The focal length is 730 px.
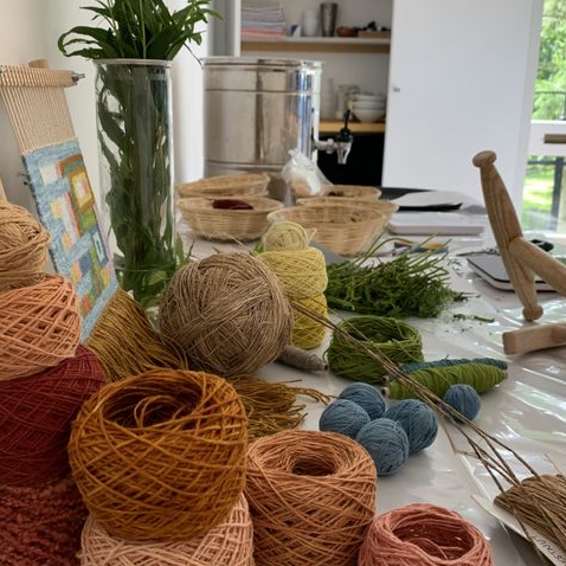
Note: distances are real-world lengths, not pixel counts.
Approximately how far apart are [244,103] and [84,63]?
2.50 feet

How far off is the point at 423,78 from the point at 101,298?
2.84 metres

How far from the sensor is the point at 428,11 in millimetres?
3215

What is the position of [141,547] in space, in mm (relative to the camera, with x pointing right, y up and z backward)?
(-88, -164, -447)

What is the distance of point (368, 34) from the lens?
346 cm

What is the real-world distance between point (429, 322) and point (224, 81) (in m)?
1.00

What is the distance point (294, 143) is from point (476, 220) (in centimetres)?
49

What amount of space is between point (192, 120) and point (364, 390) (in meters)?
1.90

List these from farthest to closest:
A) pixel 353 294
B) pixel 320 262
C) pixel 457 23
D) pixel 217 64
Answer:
pixel 457 23 → pixel 217 64 → pixel 353 294 → pixel 320 262

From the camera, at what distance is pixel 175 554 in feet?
1.46

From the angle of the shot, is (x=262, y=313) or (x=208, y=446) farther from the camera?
(x=262, y=313)

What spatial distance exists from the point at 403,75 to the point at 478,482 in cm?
288

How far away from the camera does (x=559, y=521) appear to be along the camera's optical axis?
54cm

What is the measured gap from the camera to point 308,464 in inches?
22.6

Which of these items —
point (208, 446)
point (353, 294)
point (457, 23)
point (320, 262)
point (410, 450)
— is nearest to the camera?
point (208, 446)

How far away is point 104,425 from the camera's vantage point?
1.47 ft

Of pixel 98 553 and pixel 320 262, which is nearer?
pixel 98 553

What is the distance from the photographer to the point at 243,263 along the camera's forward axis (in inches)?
29.6

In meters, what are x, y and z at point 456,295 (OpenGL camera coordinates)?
(0.28, -0.02, -1.20)

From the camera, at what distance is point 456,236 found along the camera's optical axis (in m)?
1.66

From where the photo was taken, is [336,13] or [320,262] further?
[336,13]

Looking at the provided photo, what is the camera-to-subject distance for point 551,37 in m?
3.81

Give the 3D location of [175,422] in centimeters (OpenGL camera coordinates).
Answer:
(-7, -9, -45)
